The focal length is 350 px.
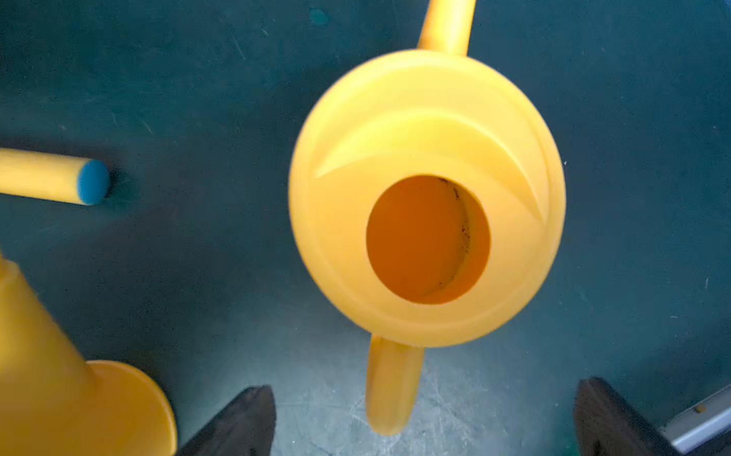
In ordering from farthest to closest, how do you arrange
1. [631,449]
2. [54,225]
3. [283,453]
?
[54,225], [283,453], [631,449]

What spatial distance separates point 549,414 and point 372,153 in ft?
0.678

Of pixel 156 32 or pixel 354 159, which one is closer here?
pixel 354 159

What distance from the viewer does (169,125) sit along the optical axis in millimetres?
249

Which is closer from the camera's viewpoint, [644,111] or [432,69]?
[432,69]

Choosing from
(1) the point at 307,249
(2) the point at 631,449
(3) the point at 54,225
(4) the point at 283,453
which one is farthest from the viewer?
(3) the point at 54,225

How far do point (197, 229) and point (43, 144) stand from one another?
0.110 meters

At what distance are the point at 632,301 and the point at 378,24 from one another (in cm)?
26.9

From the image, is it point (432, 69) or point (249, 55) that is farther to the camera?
point (249, 55)

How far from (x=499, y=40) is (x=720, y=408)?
11.65 inches

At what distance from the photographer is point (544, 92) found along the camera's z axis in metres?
0.252

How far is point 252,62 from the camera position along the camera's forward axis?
0.839 ft

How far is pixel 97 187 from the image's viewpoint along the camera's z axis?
9.14 inches

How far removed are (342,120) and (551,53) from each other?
0.222 m

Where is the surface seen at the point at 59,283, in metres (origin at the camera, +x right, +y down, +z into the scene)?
(-0.182, 0.031, 0.235)

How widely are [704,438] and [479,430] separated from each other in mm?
155

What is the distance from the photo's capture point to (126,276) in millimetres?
235

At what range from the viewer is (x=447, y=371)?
0.225m

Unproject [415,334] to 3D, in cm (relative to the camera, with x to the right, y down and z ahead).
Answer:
(1.9, 3.6, 12.7)

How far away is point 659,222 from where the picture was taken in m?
0.237

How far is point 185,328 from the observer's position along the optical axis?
0.231 metres

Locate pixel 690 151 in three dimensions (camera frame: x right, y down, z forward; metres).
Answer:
(0.261, -0.057, 0.245)

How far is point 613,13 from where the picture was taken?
261 millimetres
